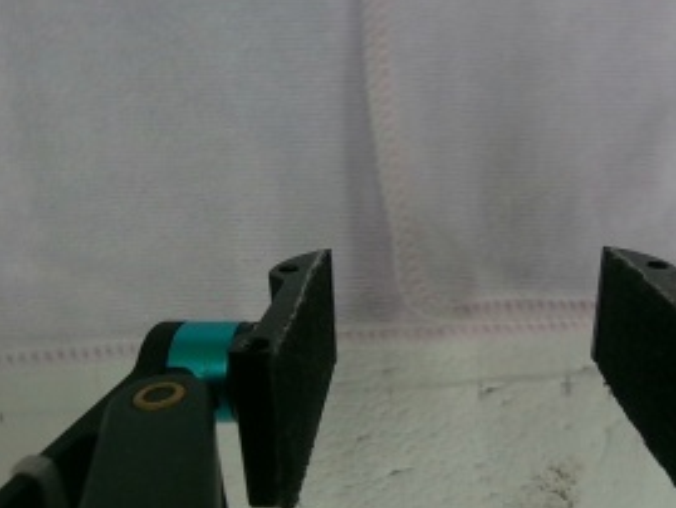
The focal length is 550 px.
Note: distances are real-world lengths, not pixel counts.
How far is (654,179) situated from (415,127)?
6.2 cm

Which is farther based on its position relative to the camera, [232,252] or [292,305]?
[232,252]

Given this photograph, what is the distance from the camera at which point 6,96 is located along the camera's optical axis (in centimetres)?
13.1

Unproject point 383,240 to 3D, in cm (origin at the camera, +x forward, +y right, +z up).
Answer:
(13.3, 1.1, 0.3)

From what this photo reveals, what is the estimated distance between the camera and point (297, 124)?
13.0cm

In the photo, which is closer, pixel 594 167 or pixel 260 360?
pixel 260 360

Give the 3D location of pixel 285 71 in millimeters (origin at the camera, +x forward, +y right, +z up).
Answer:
(128, -11, 41)

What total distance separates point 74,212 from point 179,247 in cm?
2.5

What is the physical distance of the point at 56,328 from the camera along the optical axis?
0.139 metres

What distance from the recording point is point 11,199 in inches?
5.30

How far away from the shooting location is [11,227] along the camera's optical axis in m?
0.136

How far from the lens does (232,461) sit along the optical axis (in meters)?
0.130

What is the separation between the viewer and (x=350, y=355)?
0.138m

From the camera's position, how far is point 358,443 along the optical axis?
0.465 feet

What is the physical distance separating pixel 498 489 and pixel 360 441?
4.1 cm

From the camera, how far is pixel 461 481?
0.143 meters

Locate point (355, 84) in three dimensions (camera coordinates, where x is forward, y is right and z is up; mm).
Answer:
(128, 5, 39)

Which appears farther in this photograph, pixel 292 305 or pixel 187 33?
pixel 187 33

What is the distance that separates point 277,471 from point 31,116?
103 mm

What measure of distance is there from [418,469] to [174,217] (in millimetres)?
89

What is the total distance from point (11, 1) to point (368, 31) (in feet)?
0.251
